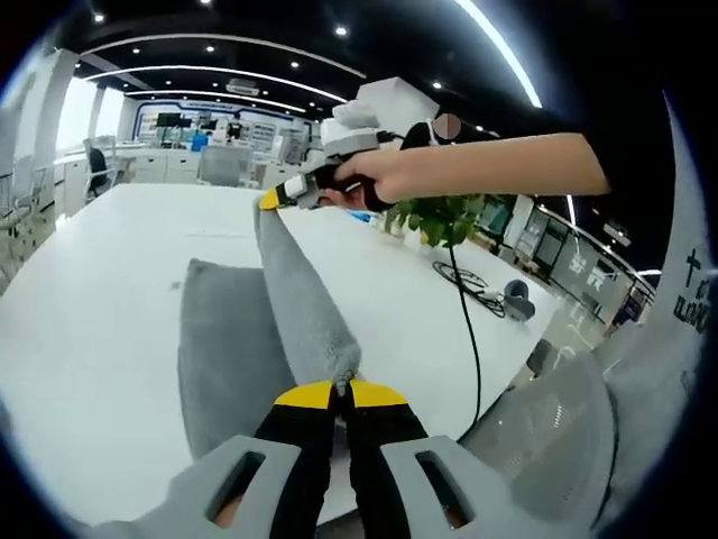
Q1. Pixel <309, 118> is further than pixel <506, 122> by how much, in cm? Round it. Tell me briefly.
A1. 266 centimeters more distance.

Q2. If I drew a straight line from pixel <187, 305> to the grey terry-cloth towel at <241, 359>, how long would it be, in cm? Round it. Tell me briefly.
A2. approx 12 centimeters

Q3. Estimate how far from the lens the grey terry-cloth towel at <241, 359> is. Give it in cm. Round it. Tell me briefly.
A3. About 25 centimeters.

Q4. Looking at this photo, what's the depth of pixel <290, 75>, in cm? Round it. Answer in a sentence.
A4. It's roughly 372 centimeters from the lens.

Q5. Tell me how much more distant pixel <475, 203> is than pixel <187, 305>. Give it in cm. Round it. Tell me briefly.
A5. 48 centimeters more distance.

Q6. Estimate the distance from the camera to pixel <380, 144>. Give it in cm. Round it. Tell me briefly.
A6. Close to 28 centimeters.

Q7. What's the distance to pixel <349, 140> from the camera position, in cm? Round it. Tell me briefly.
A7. Looks like 25 centimeters.

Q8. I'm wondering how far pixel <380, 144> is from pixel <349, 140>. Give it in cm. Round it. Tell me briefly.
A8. About 6 centimeters.

